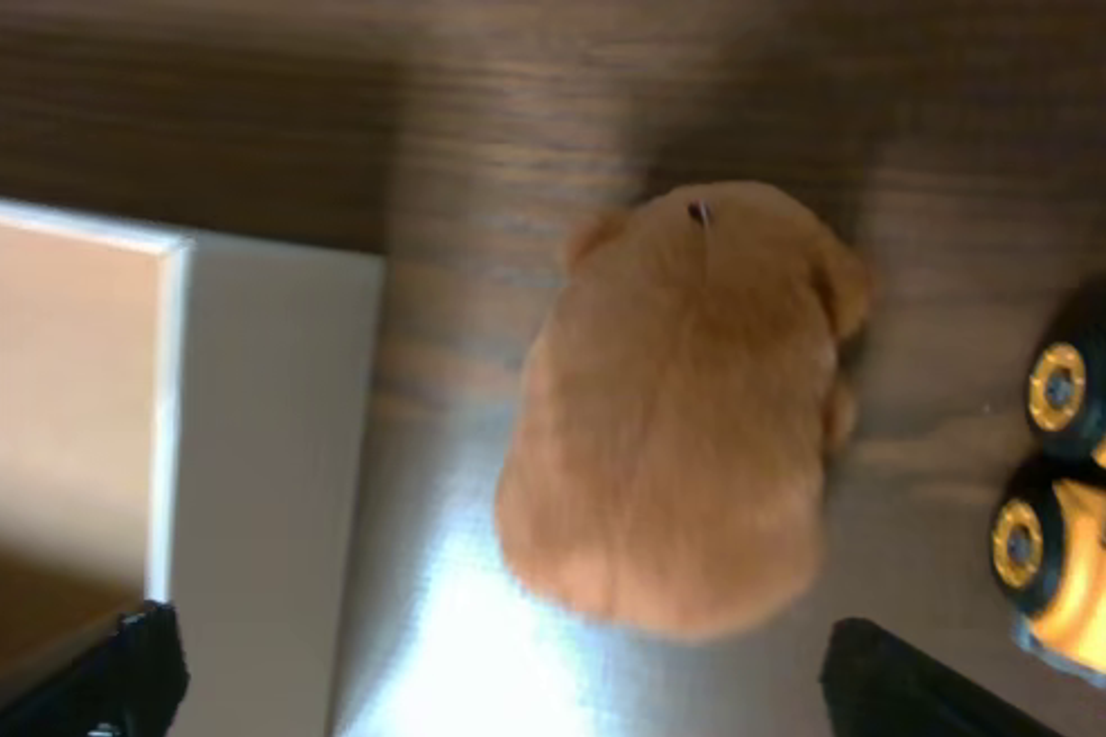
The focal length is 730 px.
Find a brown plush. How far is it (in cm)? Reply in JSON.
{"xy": [686, 416], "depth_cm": 14.2}
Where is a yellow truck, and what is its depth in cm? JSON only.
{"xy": [1104, 558], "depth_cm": 16.2}
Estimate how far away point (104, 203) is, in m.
0.255
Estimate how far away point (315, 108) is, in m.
0.234
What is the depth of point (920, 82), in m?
0.197
